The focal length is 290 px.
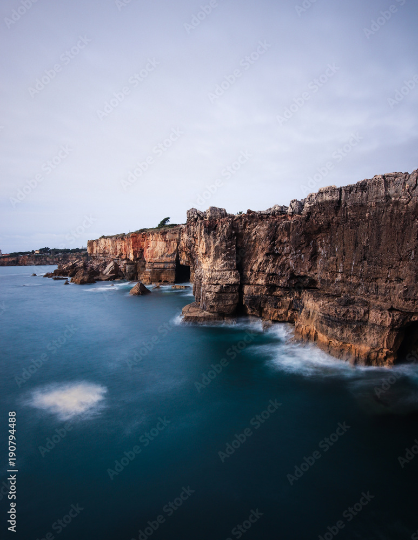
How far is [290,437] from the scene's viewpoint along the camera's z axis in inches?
438

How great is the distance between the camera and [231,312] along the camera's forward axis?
2447 cm

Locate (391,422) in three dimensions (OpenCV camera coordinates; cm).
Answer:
(724, 603, 1147)

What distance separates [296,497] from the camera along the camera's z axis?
8.62 m

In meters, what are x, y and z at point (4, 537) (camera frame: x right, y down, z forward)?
(-5.42, 7.10, 7.68)

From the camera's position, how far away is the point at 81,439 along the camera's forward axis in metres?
11.3

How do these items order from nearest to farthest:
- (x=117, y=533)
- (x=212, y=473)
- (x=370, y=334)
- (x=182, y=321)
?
(x=117, y=533), (x=212, y=473), (x=370, y=334), (x=182, y=321)

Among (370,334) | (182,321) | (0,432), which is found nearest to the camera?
(0,432)

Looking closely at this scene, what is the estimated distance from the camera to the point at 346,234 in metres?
16.6

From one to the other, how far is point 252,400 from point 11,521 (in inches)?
371

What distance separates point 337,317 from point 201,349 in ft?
29.4

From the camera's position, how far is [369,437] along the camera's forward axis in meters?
10.8

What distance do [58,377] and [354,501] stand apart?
49.7ft

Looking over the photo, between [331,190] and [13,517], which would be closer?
[13,517]

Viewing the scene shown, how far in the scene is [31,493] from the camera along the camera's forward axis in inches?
354

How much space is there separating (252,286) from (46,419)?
51.3 ft

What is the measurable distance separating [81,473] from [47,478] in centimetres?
107

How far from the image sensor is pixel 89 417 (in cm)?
1266

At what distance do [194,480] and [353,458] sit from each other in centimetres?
546

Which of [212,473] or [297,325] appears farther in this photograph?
[297,325]

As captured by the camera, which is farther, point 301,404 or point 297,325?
point 297,325

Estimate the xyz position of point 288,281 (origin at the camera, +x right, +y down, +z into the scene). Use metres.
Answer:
(5.79, 0.81, 21.09)

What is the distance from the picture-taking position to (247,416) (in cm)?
1249
